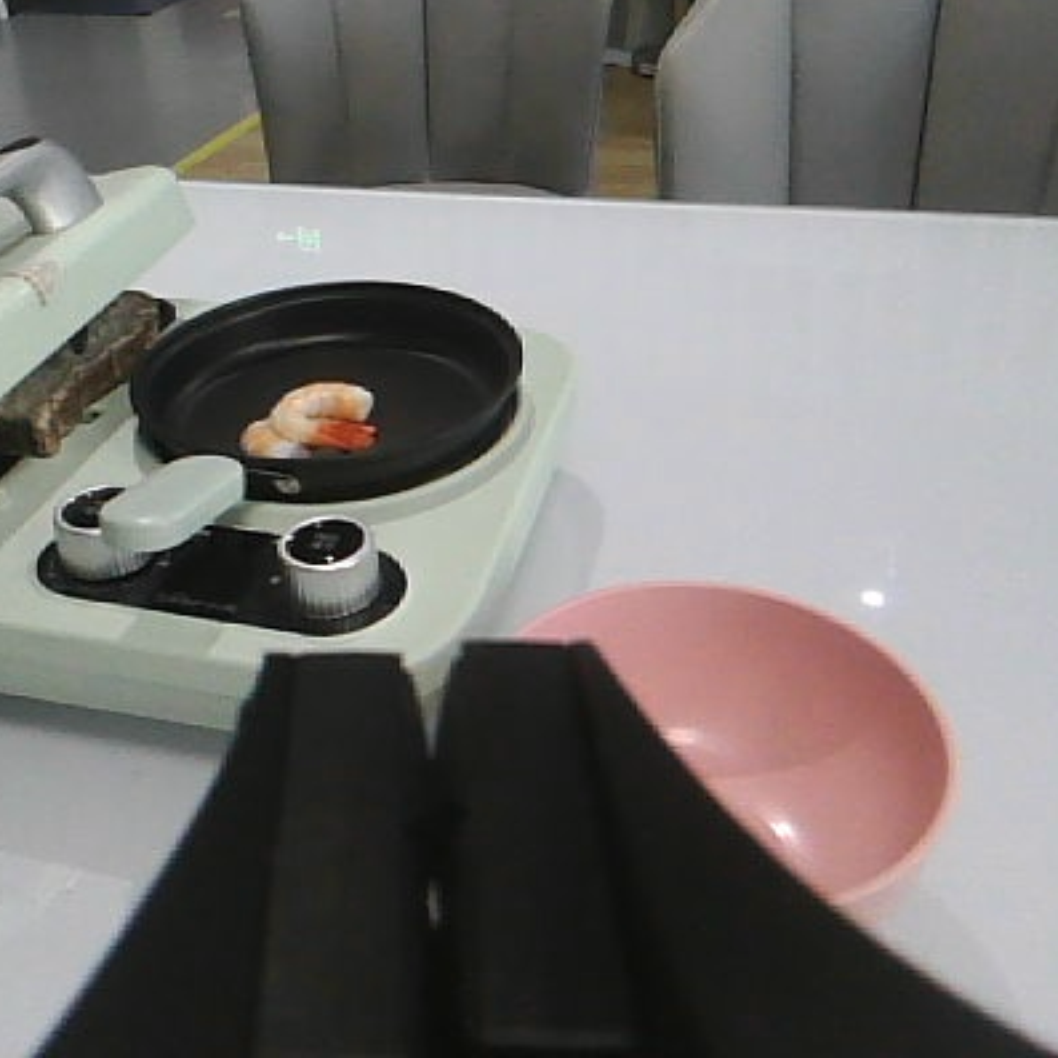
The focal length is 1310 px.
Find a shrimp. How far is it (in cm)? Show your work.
Pixel: (321, 417)
Edges: (270, 415), (369, 415)
Apparent span = 369 - 270 = 99 px
Actual span ≈ 4.0 cm
Depth = focal length · actual span / apparent span = 1310 · 4.0 / 99 = 52.9 cm
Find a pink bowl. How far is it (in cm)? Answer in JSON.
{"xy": [800, 723], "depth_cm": 40.0}
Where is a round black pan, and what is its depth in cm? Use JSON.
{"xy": [435, 358], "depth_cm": 59.1}
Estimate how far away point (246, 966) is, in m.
0.07
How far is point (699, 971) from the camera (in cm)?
6.9
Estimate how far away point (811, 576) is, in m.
0.52
